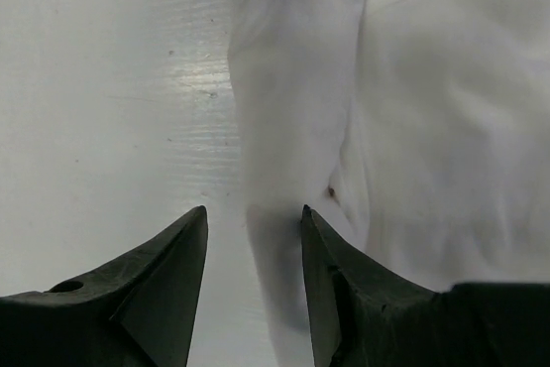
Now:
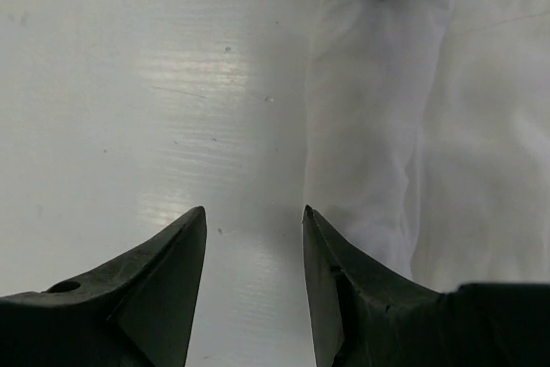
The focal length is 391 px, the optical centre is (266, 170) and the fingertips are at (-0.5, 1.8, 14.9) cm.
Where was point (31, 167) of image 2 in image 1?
[14, 181]
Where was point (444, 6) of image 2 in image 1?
out of view
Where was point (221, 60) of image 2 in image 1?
[166, 63]
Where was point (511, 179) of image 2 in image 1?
[458, 152]
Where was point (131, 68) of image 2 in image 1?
[89, 81]
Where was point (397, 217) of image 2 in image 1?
[341, 201]
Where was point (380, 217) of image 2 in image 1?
[324, 202]
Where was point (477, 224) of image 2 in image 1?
[428, 202]
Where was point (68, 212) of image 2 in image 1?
[51, 221]
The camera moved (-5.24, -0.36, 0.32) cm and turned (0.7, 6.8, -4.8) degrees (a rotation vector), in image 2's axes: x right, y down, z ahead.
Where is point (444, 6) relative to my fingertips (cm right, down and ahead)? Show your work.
Match in image 1: out of view, so can't triangulate
Depth by eye: about 17.3 cm
Right of the camera = (x - centre x) * depth / focal length = (444 - 266) * 17.3 / 391 = 7.9 cm
Down from the camera = (y - centre y) * depth / focal length = (6 - 170) * 17.3 / 391 = -7.3 cm
From the fingertips = (right, down, depth) - fingertips = (7.9, -7.3, 17.3) - (-0.5, 1.8, 14.9) = (8.4, -9.1, 2.4) cm
Between the fingers? no
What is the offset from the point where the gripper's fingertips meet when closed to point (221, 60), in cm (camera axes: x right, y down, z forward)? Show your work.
Match in image 1: (166, 63)
Lens distortion: small
Without the rotation = (166, 63) rotated by (-0.7, -6.8, 4.8) degrees = (125, 54)
Parallax in x = 125 - 221 = -96 px
Pixels from centre = 125 - 266 = -141 px
Depth = (focal length * move right - pixels from centre * move ahead) / parallax = (391 * (-5.24) - (-141) * 0.32) / (-96) = (-2048.84 - (-45.12)) / (-96) = -2003.72 / (-96) = 20.9 cm
Right of the camera = (x - centre x) * depth / focal length = (221 - 266) * 20.9 / 391 = -2.4 cm
Down from the camera = (y - centre y) * depth / focal length = (60 - 170) * 20.9 / 391 = -5.9 cm
From the fingertips = (right, down, depth) - fingertips = (-2.4, -5.9, 20.9) - (-0.5, 1.8, 14.9) = (-1.9, -7.7, 6.0) cm
Between the fingers? no
